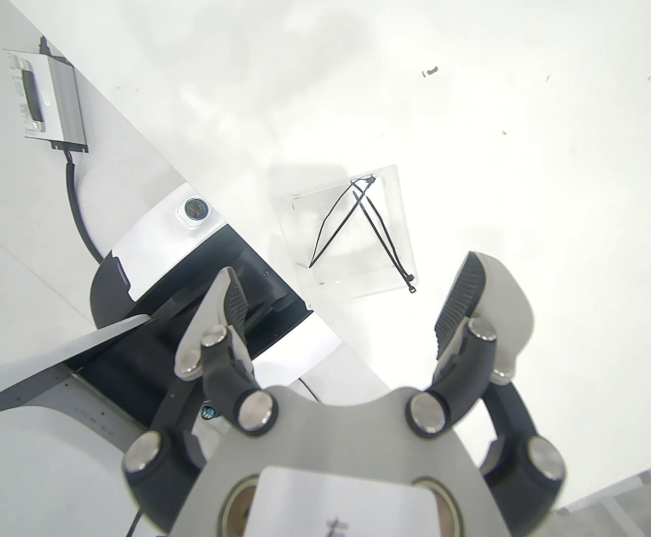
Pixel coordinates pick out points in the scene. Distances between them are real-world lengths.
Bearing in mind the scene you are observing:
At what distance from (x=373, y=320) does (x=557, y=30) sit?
0.905ft

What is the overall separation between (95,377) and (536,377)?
0.703 meters

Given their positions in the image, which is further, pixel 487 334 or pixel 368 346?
pixel 368 346

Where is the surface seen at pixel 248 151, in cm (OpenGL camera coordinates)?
(-8.2, 8.4, -19.1)

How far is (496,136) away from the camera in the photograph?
0.612ft

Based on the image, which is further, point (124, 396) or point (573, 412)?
point (124, 396)

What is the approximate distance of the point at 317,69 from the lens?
176 mm

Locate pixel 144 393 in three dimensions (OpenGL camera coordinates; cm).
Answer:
(-40.0, -28.3, -45.1)

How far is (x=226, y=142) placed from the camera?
7.44 inches

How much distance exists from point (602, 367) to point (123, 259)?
2.873ft

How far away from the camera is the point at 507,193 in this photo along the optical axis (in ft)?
0.651

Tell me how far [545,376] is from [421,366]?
13.6 centimetres

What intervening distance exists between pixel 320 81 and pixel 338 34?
33 millimetres

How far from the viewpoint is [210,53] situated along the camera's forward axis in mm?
173

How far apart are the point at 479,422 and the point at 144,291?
713 millimetres

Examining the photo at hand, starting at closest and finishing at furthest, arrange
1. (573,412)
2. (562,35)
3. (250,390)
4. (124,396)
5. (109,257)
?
1. (250,390)
2. (562,35)
3. (573,412)
4. (124,396)
5. (109,257)

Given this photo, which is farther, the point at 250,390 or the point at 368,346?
the point at 368,346

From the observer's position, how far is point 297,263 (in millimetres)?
217

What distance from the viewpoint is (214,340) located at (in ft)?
0.267

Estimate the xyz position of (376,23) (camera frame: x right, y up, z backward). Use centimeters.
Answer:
(2.3, 16.9, -16.8)

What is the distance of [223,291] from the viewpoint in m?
0.101

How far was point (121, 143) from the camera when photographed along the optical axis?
78.8cm

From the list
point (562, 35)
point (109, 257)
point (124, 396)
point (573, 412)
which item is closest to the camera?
point (562, 35)
